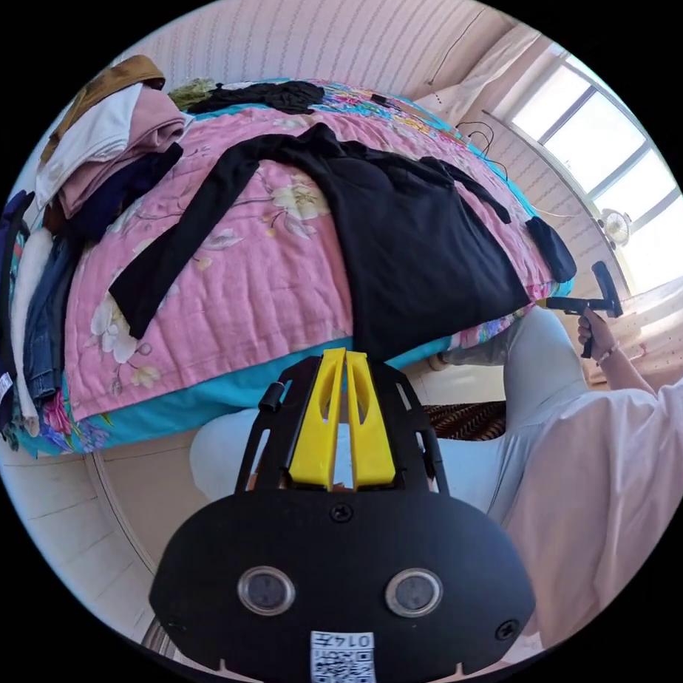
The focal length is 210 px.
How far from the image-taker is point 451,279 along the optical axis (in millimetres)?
345

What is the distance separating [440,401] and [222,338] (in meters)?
1.050

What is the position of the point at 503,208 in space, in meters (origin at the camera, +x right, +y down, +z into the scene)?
(0.541, -0.457, 0.484)

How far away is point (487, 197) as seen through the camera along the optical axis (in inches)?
19.44

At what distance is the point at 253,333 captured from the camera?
0.792 feet

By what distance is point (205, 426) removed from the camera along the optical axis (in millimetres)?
246

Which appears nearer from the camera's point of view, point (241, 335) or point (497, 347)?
point (241, 335)

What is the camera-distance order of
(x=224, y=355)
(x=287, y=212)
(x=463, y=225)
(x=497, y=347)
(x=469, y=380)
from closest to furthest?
1. (x=224, y=355)
2. (x=287, y=212)
3. (x=463, y=225)
4. (x=497, y=347)
5. (x=469, y=380)

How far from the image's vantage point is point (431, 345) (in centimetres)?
36.5

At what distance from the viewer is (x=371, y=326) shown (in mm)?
295

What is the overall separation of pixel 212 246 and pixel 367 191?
29.3 centimetres

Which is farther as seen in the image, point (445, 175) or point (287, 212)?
point (445, 175)

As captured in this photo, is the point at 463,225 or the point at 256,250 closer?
the point at 256,250

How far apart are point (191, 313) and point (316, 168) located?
0.349 metres

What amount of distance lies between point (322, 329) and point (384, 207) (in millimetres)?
271

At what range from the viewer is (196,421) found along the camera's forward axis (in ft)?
0.828

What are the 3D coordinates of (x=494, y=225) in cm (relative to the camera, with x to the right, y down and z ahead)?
(46.7, -36.5, 47.4)

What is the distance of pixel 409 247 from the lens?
13.03 inches

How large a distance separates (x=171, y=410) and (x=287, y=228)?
12.38 inches

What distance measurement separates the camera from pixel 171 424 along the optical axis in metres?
0.235

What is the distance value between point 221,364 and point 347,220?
0.284m

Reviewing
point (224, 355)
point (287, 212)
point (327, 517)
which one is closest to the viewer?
point (327, 517)

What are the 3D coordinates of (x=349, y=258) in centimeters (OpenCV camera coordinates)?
(1.1, -12.2, 29.2)
